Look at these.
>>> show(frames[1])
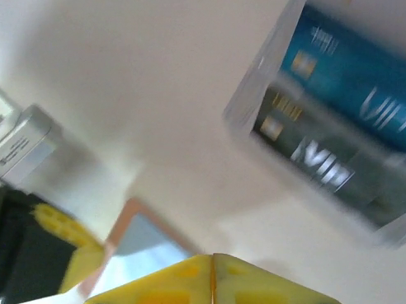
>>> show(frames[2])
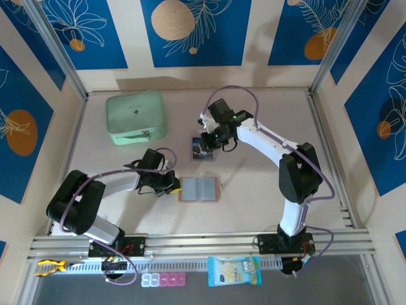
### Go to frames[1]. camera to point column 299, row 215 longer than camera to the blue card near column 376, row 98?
Yes

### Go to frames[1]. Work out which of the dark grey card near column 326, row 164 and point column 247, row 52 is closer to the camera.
The dark grey card near column 326, row 164

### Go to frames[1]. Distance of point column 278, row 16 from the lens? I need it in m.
~0.200 m

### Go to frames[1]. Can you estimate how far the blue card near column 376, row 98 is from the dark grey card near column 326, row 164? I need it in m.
~0.040 m

